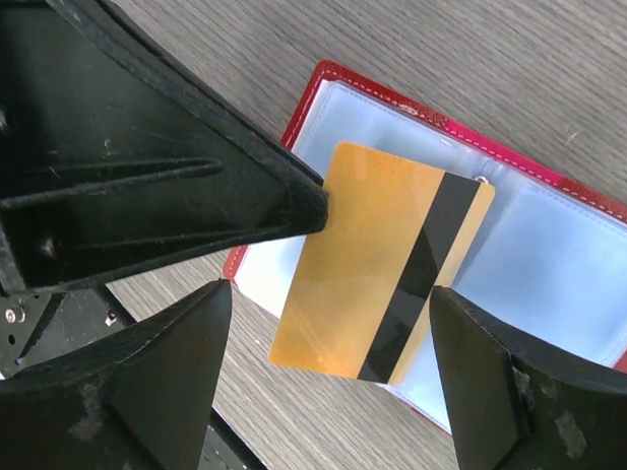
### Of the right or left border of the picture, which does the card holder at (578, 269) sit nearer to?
right

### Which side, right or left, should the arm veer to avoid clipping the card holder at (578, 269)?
left

